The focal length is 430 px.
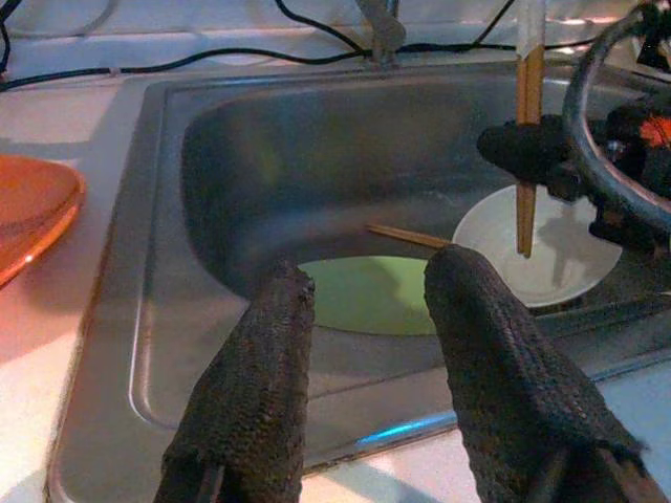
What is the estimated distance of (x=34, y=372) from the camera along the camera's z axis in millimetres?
156

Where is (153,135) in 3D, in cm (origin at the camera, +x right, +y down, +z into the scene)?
(-14.3, -9.4, 33.2)

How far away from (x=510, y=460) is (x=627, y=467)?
15 mm

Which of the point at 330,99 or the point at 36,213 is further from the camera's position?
the point at 330,99

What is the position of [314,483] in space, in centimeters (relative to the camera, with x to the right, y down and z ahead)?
(-0.6, 6.6, 12.3)

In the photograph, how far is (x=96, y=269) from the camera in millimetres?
201

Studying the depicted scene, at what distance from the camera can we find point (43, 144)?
0.319 m

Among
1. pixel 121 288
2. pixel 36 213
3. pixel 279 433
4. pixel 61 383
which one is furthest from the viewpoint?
pixel 36 213

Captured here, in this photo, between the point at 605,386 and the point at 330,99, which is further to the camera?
the point at 330,99

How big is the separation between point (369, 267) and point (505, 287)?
0.378 meters

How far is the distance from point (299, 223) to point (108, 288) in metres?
0.307

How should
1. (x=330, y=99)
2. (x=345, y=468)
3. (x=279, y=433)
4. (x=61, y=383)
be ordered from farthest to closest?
(x=330, y=99) → (x=61, y=383) → (x=345, y=468) → (x=279, y=433)

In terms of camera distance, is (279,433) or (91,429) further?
(91,429)

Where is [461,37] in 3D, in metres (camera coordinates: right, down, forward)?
(0.164, -0.284, 0.547)

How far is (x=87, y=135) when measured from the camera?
0.332 metres

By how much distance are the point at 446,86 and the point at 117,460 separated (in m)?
0.472

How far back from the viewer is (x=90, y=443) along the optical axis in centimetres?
13.1

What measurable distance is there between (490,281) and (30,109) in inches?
17.25

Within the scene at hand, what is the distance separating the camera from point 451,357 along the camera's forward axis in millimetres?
85

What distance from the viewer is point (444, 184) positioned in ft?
1.793

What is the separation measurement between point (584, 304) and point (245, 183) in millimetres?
341

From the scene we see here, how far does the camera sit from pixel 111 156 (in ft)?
0.998

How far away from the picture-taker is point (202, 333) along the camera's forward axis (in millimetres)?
170
